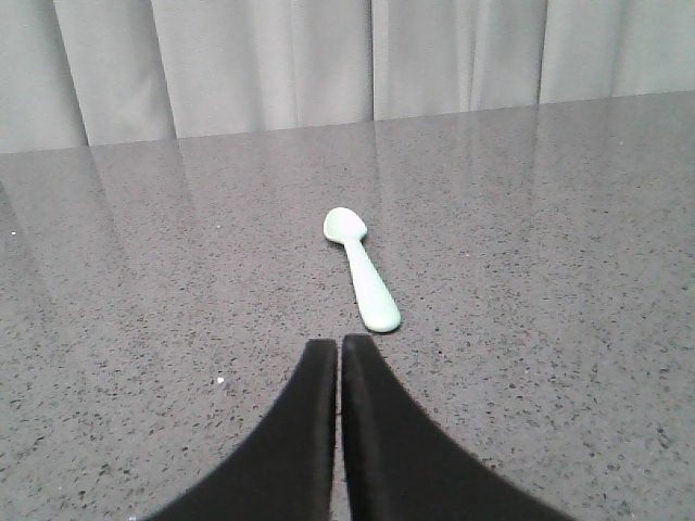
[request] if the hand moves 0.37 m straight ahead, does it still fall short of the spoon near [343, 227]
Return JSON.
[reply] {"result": false}
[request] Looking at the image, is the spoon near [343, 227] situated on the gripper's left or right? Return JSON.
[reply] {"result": "right"}
